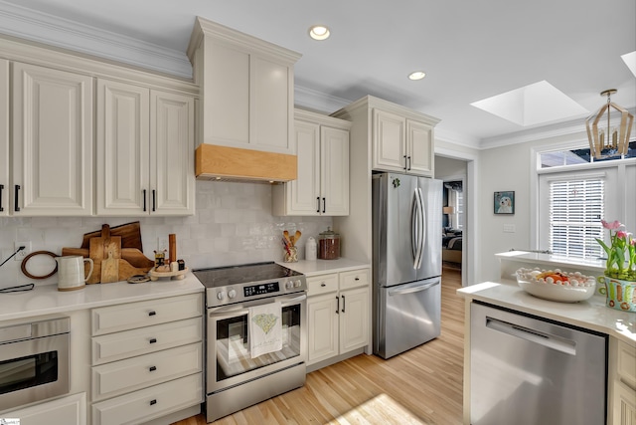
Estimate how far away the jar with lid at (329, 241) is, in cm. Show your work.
Endpoints: (329, 227), (329, 259)
Physical size ≈ 34.0 cm
Size in the image = 259 - 227 = 32 px
Focal length ≈ 290 px
Depth = focal length × physical size / size in the image = 290 × 34.0 / 32 = 308.1 cm
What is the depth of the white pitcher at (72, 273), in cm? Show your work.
Endpoints: (57, 271), (93, 271)
Physical size ≈ 22.9 cm
Size in the image = 93 - 57 = 36 px
Depth = focal length × physical size / size in the image = 290 × 22.9 / 36 = 184.5 cm
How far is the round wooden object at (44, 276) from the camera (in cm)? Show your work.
Endpoints: (20, 266), (57, 266)
Physical size ≈ 25.3 cm
Size in the image = 57 - 20 = 37 px
Depth = focal length × physical size / size in the image = 290 × 25.3 / 37 = 198.3 cm
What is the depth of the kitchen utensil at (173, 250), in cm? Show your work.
Endpoints: (172, 233), (172, 262)
Physical size ≈ 22.6 cm
Size in the image = 262 - 233 = 29 px
Depth = focal length × physical size / size in the image = 290 × 22.6 / 29 = 226.0 cm
